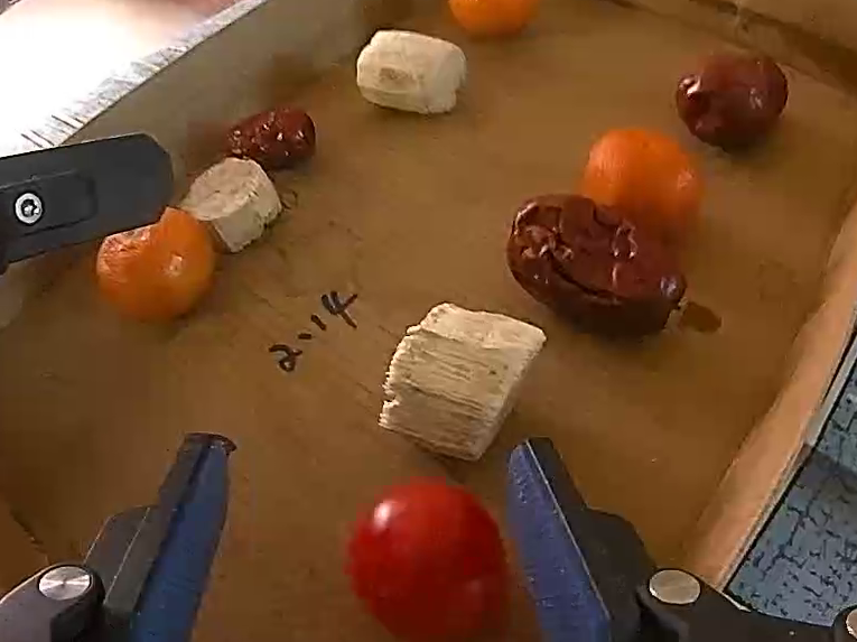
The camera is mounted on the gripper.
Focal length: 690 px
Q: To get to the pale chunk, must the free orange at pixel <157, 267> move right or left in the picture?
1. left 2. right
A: 2.
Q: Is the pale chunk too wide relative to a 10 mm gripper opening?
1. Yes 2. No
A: 1.
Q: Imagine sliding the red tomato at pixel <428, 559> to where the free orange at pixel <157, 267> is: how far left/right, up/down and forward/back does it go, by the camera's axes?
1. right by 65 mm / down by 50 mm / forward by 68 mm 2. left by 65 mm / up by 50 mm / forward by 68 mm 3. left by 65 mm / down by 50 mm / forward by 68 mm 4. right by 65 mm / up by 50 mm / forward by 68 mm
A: 2.
